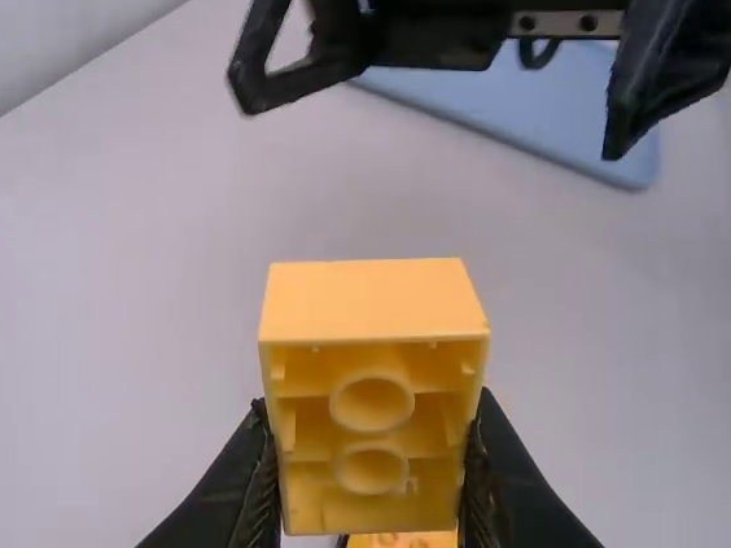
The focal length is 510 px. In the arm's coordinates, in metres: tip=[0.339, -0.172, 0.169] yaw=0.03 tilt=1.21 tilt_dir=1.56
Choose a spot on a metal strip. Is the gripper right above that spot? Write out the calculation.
Metal strip: at (556, 25)
Going straight down, the gripper lands at: (340, 425)
Gap right in the picture ≈ 0.073 m
Gap up in the picture ≈ 0.131 m
Picture right, in the arm's axes = (cos(yaw), sin(yaw)) = (cos(0.03), sin(0.03)) = (1.000, 0.030)
Picture up, in the arm's axes = (-sin(yaw), cos(yaw)) = (-0.030, 1.000)
Move = gap right × picture right + gap up × picture up = 0.073 × (1.000, 0.030) + 0.131 × (-0.030, 1.000) = (0.069, 0.133) m
Goal = tip + move = (0.339, -0.172) + (0.069, 0.133) = (0.408, -0.039) m
Distance to move = √(0.069² + 0.133²) = 0.150 m
Lined up (within 0.02 m)? 0.150 ≥ 0.02, so no
